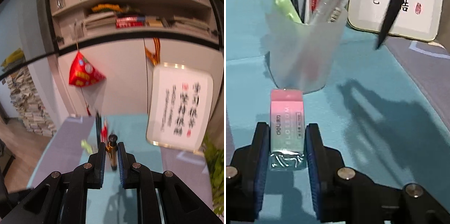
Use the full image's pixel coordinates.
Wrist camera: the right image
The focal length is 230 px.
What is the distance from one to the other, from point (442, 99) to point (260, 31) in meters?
0.29

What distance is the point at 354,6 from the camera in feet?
1.10

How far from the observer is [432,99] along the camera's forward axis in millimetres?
304

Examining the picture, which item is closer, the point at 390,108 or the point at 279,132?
the point at 279,132

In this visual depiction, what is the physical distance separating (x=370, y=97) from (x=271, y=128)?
0.571 ft

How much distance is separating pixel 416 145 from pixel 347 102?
97mm

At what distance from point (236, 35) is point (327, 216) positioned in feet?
0.93

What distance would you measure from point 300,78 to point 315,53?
0.04 meters

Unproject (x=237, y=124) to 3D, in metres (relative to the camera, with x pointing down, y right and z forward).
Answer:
(0.015, -0.098, 0.206)

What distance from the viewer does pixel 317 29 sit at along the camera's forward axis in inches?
7.18

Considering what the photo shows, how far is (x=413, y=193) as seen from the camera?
0.08m

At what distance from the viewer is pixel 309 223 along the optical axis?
0.566 ft

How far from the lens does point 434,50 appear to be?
15.32 inches

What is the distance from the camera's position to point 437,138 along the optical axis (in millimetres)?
265

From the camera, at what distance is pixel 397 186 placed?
0.21 metres

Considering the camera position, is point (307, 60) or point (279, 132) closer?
point (279, 132)

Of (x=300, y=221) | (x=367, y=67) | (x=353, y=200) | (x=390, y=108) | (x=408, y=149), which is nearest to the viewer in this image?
(x=353, y=200)

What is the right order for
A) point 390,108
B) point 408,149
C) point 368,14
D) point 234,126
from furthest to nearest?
1. point 368,14
2. point 390,108
3. point 408,149
4. point 234,126

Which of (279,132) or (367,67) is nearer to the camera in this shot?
(279,132)

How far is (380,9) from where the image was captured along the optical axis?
13.63 inches

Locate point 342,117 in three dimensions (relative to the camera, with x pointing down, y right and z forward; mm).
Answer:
(6, 5, 247)

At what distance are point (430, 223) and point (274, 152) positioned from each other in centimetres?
8.6

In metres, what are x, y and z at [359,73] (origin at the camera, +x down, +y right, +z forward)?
(-0.051, 0.029, 0.296)
